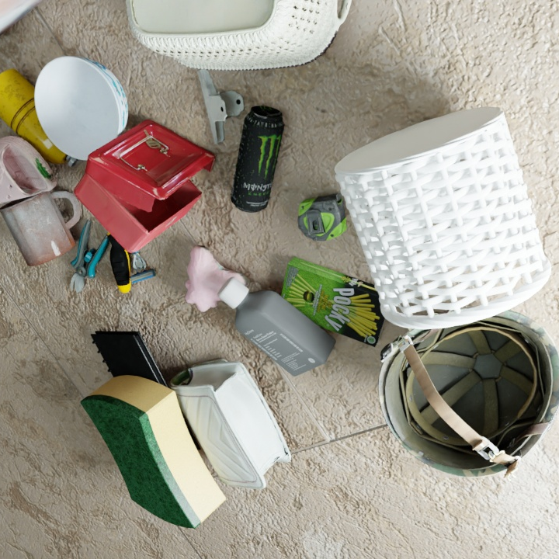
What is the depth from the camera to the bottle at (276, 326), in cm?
102.5
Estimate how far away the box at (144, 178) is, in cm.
98.7
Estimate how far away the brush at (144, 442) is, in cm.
120.5
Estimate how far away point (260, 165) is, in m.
0.92
